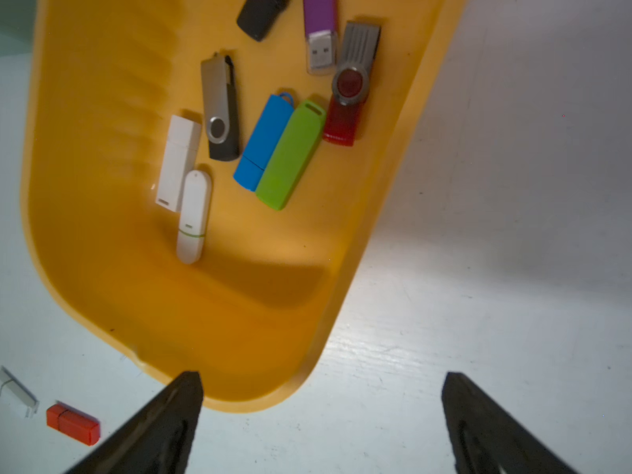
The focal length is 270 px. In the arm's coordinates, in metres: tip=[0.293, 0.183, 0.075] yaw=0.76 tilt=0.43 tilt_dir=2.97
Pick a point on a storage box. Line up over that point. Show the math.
Storage box: at (70, 246)
Going straight down, the gripper lands at: (345, 312)
Offset right in the picture ≈ -0.133 m
Offset up in the picture ≈ 0.040 m
Picture right, in the arm's axes = (cos(yaw), sin(yaw)) = (cos(0.76), sin(0.76)) = (0.725, 0.689)
Picture up, in the arm's axes = (-sin(yaw), cos(yaw)) = (-0.689, 0.725)
Move = offset right * picture right + offset up * picture up = -0.133 * (0.725, 0.689) + 0.040 * (-0.689, 0.725) = (-0.124, -0.063) m
New position = tip + move = (0.293, 0.183) + (-0.124, -0.063) = (0.169, 0.120) m
Length of the move = sqrt((-0.124)^2 + (-0.063)^2) = 0.139 m
Already lined up (within 0.02 m)? 0.139 >= 0.02, so no
